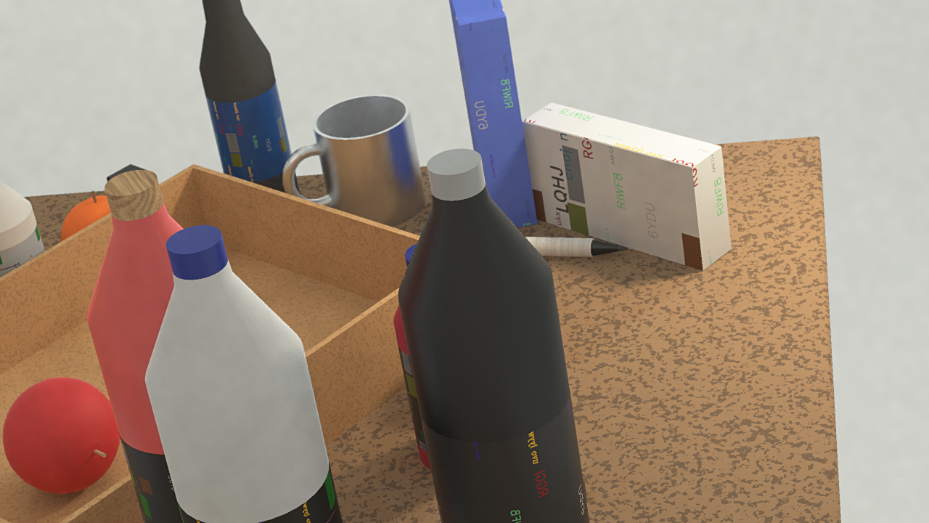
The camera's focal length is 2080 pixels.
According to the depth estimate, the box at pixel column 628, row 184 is 1.61 m from the camera.
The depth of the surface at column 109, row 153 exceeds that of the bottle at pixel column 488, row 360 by 2.42 m.
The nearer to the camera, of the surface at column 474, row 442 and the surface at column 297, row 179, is the surface at column 474, row 442.
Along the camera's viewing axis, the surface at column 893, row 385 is 2.63 m out.
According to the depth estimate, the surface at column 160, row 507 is 1.24 m from the camera.
